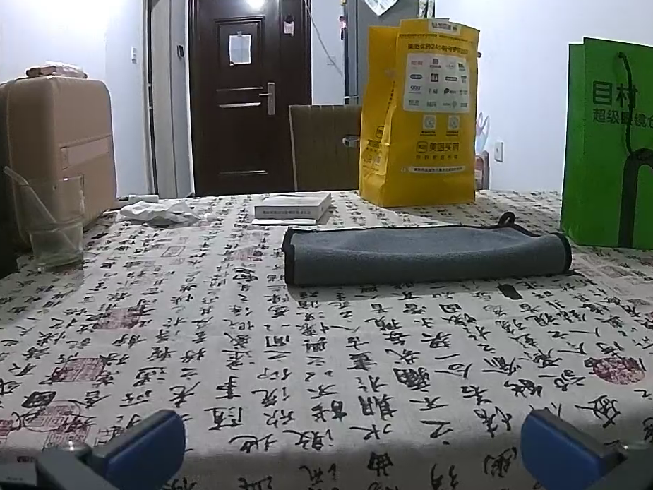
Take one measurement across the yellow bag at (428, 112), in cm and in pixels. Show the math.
True size ≈ 19.5 cm
Endpoints: (362, 111), (475, 114)
Size in the image = √((475 − 362)² + (114 − 111)²) = 113 px
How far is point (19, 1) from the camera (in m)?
2.243
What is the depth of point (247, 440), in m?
0.271
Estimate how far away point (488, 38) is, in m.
2.248
